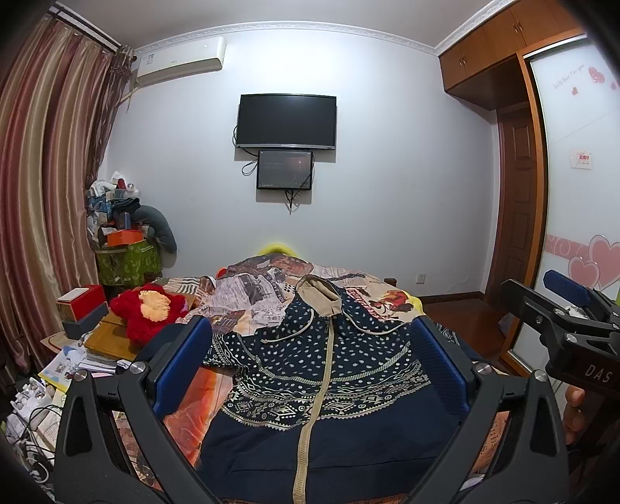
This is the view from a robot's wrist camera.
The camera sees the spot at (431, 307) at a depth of 2.00 m.
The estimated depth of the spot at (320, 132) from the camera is 1.61 m.
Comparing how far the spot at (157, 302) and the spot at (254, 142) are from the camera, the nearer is the spot at (157, 302).
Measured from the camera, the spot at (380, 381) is 0.41 m away.
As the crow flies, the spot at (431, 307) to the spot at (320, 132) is 1.81 m.
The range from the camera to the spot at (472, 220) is 1.95 m.
